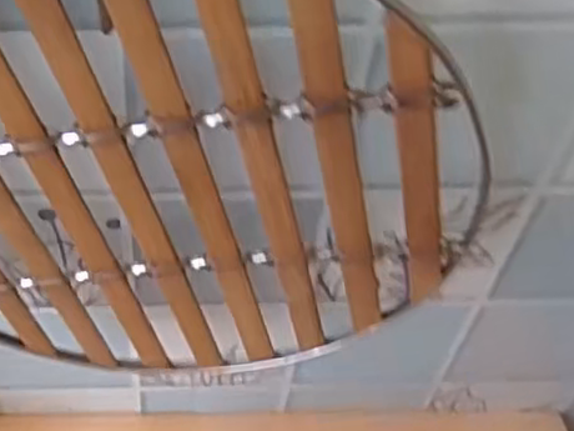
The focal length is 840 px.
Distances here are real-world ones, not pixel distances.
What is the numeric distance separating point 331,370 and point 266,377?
0.205 ft

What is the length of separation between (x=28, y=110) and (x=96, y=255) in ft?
0.301

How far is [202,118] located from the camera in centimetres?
30.8

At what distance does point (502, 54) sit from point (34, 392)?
1.245 ft

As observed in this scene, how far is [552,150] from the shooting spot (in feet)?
1.347

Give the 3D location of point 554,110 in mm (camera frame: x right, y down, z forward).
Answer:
(115, -47, 392)

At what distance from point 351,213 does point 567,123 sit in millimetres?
116

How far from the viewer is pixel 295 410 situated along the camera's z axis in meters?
0.604

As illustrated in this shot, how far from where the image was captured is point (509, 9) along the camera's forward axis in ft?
1.102

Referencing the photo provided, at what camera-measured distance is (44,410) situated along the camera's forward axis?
0.568 metres

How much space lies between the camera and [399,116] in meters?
0.306

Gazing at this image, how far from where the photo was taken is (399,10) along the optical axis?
270 millimetres

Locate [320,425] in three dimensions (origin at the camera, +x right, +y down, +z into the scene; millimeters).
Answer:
(20, 147, 603)

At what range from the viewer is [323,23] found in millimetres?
272

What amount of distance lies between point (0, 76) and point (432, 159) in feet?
0.528

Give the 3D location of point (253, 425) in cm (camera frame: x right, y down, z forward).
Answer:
(-2.6, 14.6, 59.4)

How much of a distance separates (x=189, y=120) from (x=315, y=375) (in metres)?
0.335

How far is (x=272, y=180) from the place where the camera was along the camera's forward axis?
331 millimetres
